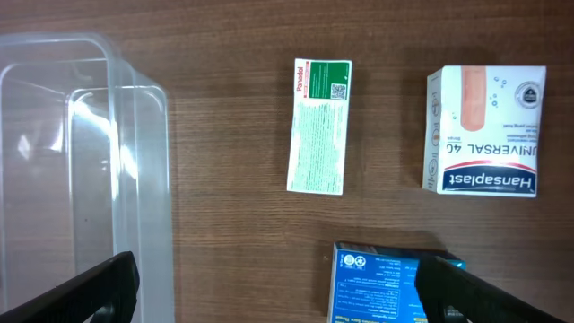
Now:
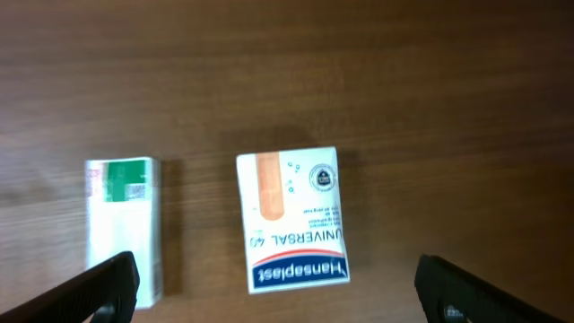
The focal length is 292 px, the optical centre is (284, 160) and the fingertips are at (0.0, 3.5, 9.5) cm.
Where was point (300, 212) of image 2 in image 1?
[500, 126]
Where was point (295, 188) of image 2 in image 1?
[499, 103]
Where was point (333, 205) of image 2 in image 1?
[534, 123]
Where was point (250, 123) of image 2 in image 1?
[437, 41]
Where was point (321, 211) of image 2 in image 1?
[522, 127]
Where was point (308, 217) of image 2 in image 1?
[508, 131]
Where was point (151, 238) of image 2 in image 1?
[345, 135]
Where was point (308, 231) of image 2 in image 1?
[505, 144]
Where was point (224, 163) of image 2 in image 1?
[405, 78]
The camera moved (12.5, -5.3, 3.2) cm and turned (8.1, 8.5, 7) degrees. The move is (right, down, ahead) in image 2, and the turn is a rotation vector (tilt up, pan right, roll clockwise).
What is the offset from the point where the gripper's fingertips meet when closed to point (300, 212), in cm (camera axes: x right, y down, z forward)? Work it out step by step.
Same point in image 1: (500, 126)
Lens distortion: small
Corrected for the turn = (500, 126) rotated by (-8.1, -8.5, -7) degrees = (435, 148)
Shift in x = 435 - 300 = 135 px
Pixels from centre = 435 - 284 = 151 px
Depth = (focal length · move right - pixels from centre · move ahead) / shift = (292 · 12.5 - 151 · 3.2) / 135 = (3650 - 483.2) / 135 = 3166.8 / 135 = 23.5 cm
Right of the camera = (x - centre x) · depth / focal length = (300 - 284) · 23.5 / 292 = 1.3 cm
Down from the camera = (y - centre y) · depth / focal length = (212 - 160) · 23.5 / 292 = 4.2 cm
Offset = (right, down, depth) - fingertips = (1.3, 4.2, 23.5) - (0.0, 3.5, 9.5) = (1.3, 0.7, 14.0) cm
Is that point where the fingertips would close? no
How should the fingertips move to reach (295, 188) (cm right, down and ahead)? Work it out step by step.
Same point in image 1: (499, 103)
Lens distortion: small
Corrected for the turn = (499, 103) rotated by (-8.1, -8.5, -7) degrees = (430, 128)
Shift in x = 430 - 295 = 135 px
Pixels from centre = 430 - 284 = 146 px
Depth = (focal length · move right - pixels from centre · move ahead) / shift = (292 · 12.5 - 146 · 3.2) / 135 = (3650 - 467.2) / 135 = 3182.8 / 135 = 23.6 cm
Right of the camera = (x - centre x) · depth / focal length = (295 - 284) · 23.6 / 292 = 0.9 cm
Down from the camera = (y - centre y) · depth / focal length = (188 - 160) · 23.6 / 292 = 2.3 cm
Offset = (right, down, depth) - fingertips = (0.9, 2.3, 23.6) - (0.0, 3.5, 9.5) = (0.9, -1.2, 14.1) cm
Is that point where the fingertips would close? no
